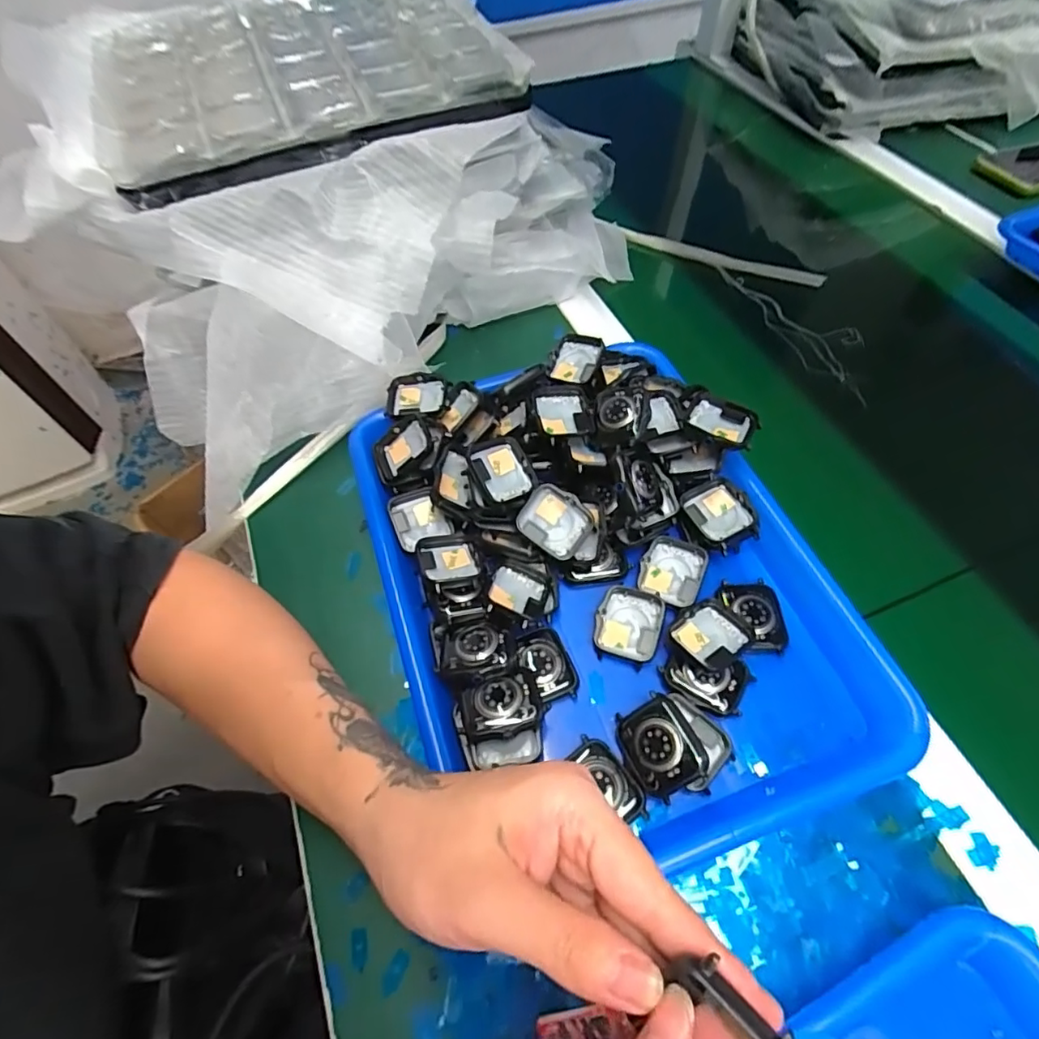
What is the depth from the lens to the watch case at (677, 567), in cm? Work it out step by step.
Edge pixels: (687, 542), (666, 604)
True size across the view ≈ 4.1 cm
Apparent size = √((687 - 666)² + (604 - 542)²) = 65 px
Focal length ≈ 550 px
Depth = focal length · true size / apparent size = 550 · 4.1 / 65 = 34.7 cm
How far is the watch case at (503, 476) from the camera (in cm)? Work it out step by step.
Edge pixels: (487, 442), (516, 502)
True size across the view ≈ 4.3 cm
Apparent size = √((516 - 487)² + (502 - 442)²) = 67 px
Depth = focal length · true size / apparent size = 550 · 4.3 / 67 = 35.3 cm
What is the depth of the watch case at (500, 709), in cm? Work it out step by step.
Edge pixels: (460, 716), (539, 696)
True size across the view ≈ 4.4 cm
Apparent size = √((539 - 460)² + (716 - 696)²) = 81 px
Depth = focal length · true size / apparent size = 550 · 4.4 / 81 = 29.9 cm
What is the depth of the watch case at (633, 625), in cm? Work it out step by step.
Edge pixels: (638, 590), (616, 657)
True size across the view ≈ 4.3 cm
Apparent size = √((638 - 616)² + (657 - 590)²) = 71 px
Depth = focal length · true size / apparent size = 550 · 4.3 / 71 = 33.3 cm
